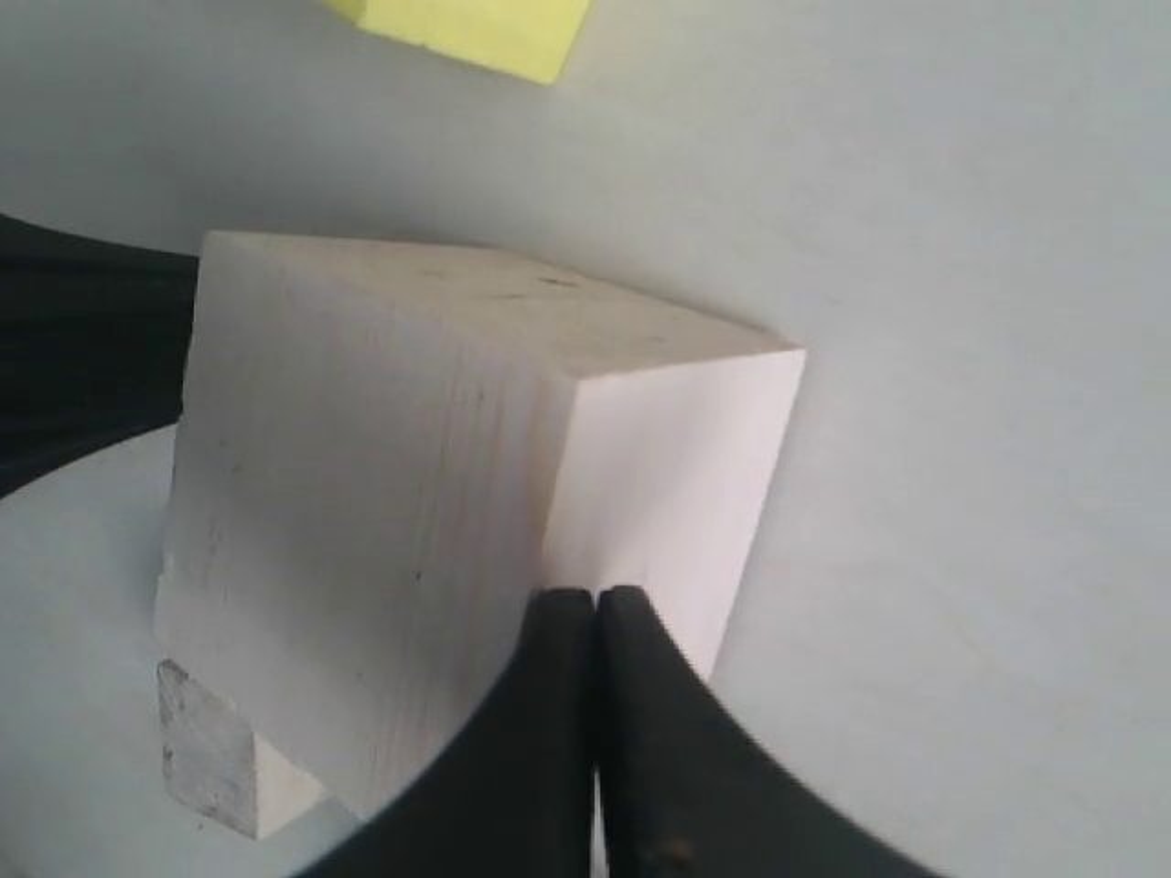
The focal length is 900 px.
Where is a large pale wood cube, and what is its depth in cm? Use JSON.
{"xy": [429, 434], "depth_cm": 12.4}
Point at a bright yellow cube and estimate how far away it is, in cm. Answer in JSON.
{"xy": [522, 37], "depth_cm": 18.6}
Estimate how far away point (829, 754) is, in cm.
18.8
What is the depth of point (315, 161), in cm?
24.7
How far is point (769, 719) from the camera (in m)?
0.194
